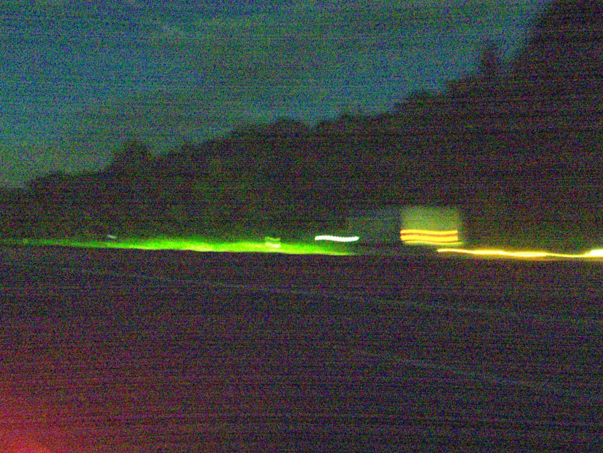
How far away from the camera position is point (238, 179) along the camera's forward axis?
48.6 metres

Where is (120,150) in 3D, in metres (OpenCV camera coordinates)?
(-24.26, -9.90, 58.39)

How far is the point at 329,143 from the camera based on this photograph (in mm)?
40934

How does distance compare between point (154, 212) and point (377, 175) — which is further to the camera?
point (154, 212)

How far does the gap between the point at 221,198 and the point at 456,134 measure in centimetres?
2657

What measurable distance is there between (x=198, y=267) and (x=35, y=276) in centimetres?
664

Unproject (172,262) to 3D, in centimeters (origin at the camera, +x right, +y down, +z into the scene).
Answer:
(-458, 124, 1562)

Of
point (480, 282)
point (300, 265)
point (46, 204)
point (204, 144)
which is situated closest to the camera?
point (480, 282)

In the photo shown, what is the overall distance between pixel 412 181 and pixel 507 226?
6894 mm

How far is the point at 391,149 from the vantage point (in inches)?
1292

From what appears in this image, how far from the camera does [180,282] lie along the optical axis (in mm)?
13319

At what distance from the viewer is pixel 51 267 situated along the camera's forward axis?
20.6m

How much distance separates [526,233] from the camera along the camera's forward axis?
29753mm

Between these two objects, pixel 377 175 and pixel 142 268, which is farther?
pixel 377 175

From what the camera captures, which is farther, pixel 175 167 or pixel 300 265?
pixel 175 167

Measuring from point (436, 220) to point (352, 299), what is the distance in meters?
14.0

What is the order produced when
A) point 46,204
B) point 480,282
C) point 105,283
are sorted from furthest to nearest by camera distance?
point 46,204 > point 105,283 > point 480,282

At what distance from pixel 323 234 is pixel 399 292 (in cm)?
2918

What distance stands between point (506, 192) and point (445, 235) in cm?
1342

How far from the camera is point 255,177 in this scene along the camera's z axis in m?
40.7

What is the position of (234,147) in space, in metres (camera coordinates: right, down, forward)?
(-6.86, -7.66, 44.77)

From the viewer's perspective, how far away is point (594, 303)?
8.13 m

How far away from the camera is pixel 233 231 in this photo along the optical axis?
4699cm
